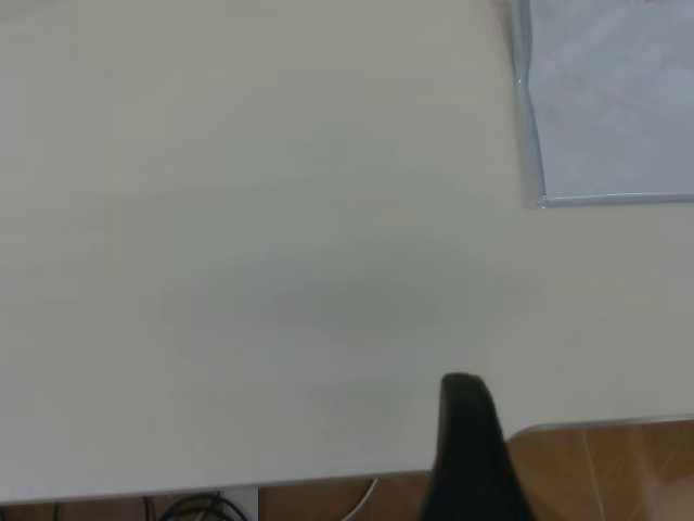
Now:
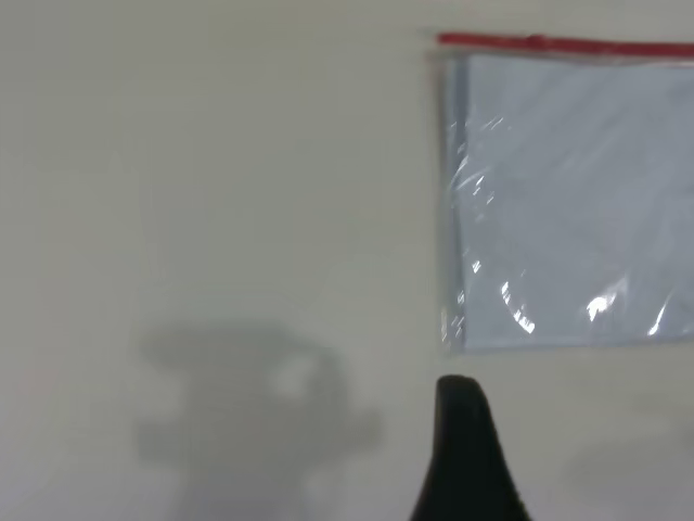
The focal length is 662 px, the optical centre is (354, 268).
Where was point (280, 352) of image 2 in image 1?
[373, 205]
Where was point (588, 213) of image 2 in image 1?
[648, 100]
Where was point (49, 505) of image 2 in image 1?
[171, 318]
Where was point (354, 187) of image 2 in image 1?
[434, 85]
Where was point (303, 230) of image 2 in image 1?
[391, 116]
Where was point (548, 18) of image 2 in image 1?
out of view
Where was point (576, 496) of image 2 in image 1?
[672, 335]
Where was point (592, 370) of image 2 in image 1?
[672, 225]
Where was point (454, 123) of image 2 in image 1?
[518, 38]
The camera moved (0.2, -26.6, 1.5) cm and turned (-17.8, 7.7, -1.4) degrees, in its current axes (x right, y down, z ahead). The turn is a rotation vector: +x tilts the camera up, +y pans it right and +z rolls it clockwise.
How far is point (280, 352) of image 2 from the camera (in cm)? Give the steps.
In image 1: (373, 205)
Lens distortion: small
Corrected for the turn = (373, 205) rotated by (17.8, -7.7, 1.4) degrees = (285, -18)
Parallax in y = -18 - 352 = -370 px
Pixels from centre = -18 - 268 = -286 px
Depth = (focal length * move down - pixels from centre * move ahead) / parallax = (662 * (-26.6) - (-286) * 1.5) / (-370) = (-17609.2 - (-429)) / (-370) = -17180.2 / (-370) = 46.4 cm
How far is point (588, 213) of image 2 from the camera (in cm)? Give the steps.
In image 1: (648, 100)
Lens distortion: small
Corrected for the turn = (648, 100) rotated by (17.8, -7.7, 1.4) degrees = (585, -122)
Parallax in y = -122 - 213 = -335 px
Pixels from centre = -122 - 268 = -390 px
Depth = (focal length * move down - pixels from centre * move ahead) / parallax = (662 * (-26.6) - (-390) * 1.5) / (-335) = (-17609.2 - (-585)) / (-335) = -17024.2 / (-335) = 50.8 cm
